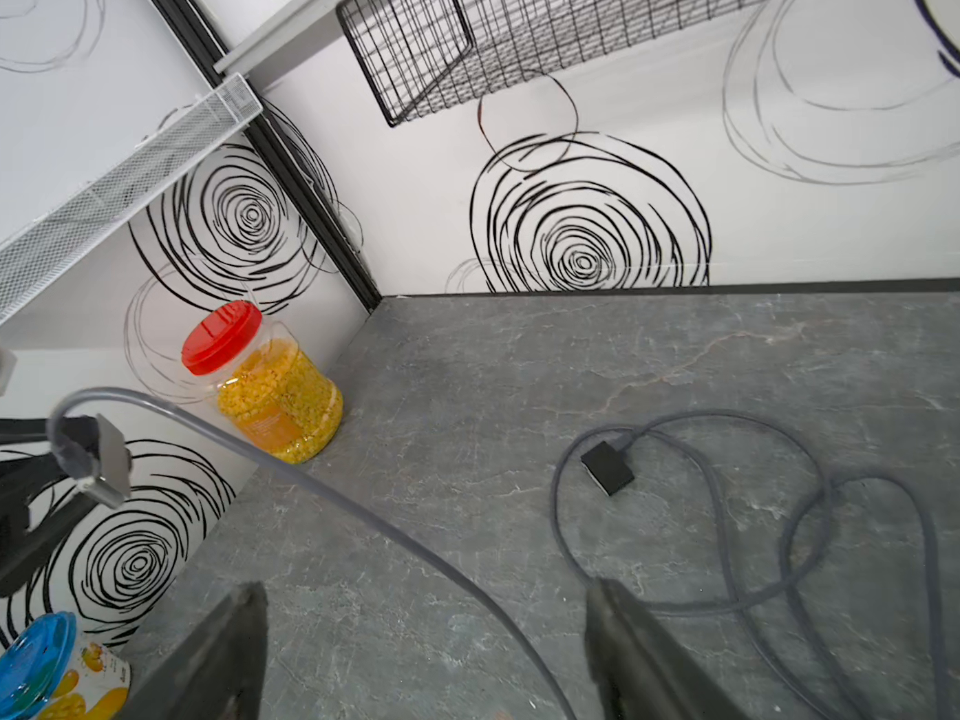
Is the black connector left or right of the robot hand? right
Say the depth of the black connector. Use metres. 0.420 meters
